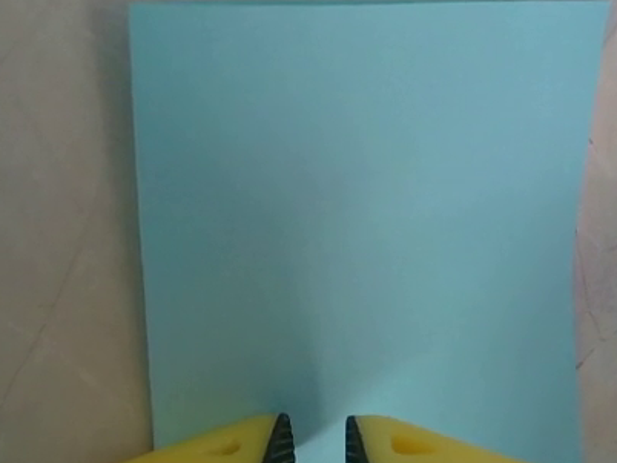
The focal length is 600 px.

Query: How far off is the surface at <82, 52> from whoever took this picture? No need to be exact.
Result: 6 cm
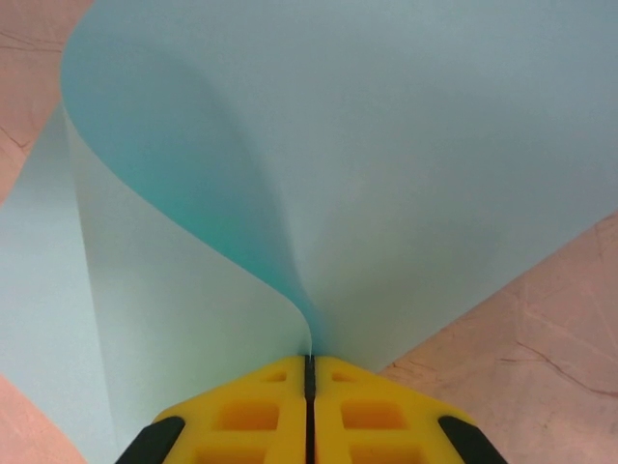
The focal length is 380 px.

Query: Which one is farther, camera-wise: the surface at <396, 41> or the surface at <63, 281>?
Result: the surface at <63, 281>
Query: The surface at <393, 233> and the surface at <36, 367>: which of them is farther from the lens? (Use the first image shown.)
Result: the surface at <393, 233>
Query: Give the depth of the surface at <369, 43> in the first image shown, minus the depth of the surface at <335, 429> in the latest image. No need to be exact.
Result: 2 cm
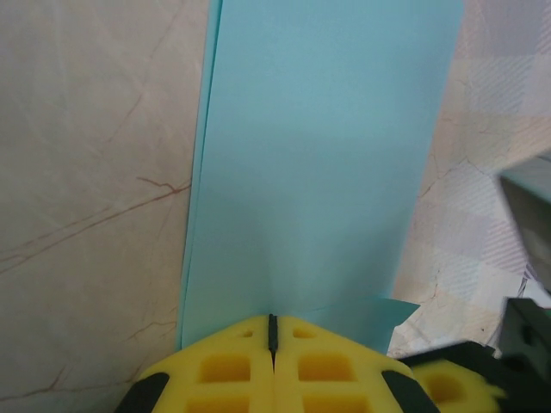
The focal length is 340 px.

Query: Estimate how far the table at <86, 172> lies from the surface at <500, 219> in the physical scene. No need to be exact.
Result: 32 cm
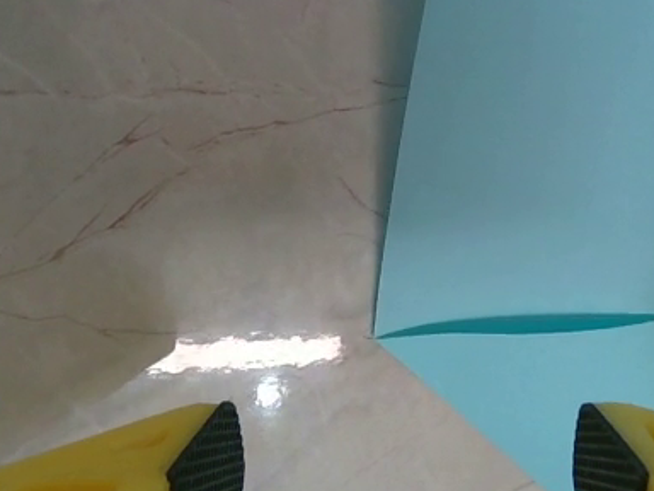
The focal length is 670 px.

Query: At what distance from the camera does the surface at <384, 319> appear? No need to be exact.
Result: 13 cm
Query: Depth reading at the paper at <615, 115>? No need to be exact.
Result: 14 cm
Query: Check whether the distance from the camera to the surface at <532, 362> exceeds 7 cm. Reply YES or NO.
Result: YES
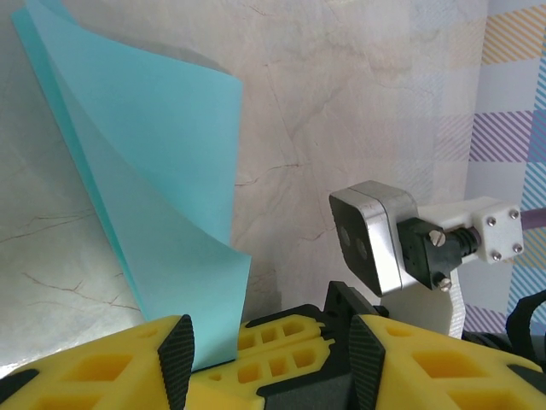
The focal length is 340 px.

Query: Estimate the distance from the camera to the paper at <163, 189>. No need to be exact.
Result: 13 cm
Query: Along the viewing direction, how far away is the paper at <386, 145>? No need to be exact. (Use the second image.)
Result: 7 cm
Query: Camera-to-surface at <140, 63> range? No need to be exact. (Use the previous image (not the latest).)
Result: 9 cm
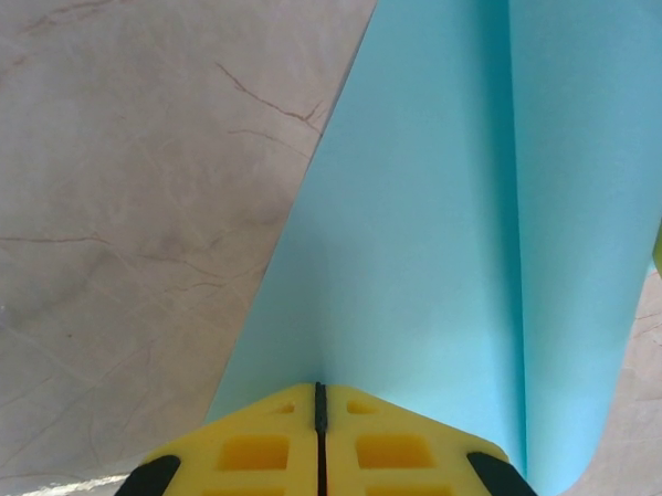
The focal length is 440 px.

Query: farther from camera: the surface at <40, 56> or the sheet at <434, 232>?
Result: the sheet at <434, 232>
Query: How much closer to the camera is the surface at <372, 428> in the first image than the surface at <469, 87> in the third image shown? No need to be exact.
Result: 7 cm
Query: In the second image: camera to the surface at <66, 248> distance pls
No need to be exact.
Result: 10 cm
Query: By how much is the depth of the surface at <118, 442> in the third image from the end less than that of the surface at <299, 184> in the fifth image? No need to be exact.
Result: 12 cm
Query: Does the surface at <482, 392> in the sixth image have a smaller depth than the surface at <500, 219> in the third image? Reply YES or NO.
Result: YES
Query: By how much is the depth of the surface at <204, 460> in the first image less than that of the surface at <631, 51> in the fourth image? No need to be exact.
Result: 6 cm
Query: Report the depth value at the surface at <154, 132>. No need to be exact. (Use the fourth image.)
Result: 10 cm
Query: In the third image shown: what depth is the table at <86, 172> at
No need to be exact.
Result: 5 cm
